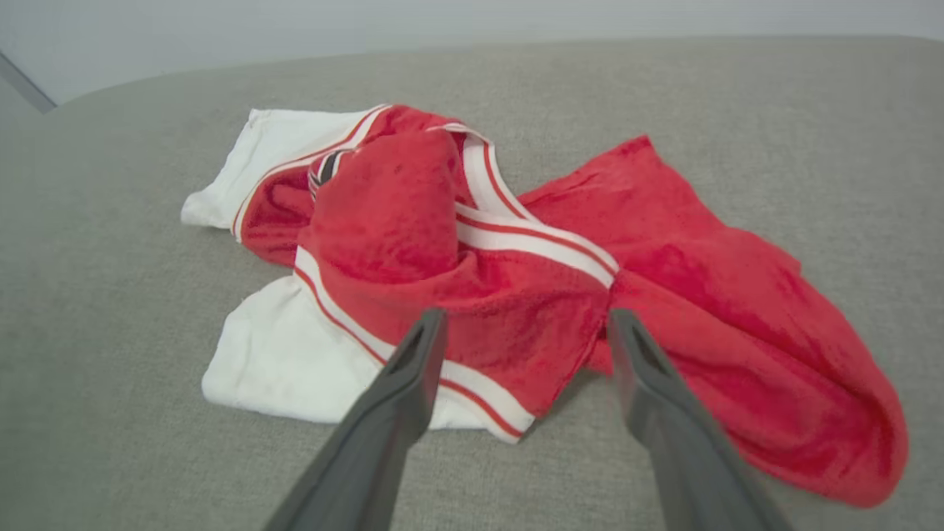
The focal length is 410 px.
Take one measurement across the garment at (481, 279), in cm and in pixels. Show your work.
Actual size ≈ 30.4 cm
Opposite edges: (241, 242), (857, 338)
Apparent size = √((857 − 241)² + (338 − 242)²) = 623 px
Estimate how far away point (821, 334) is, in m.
0.152
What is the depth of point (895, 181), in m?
0.225
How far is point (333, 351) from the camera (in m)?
0.193
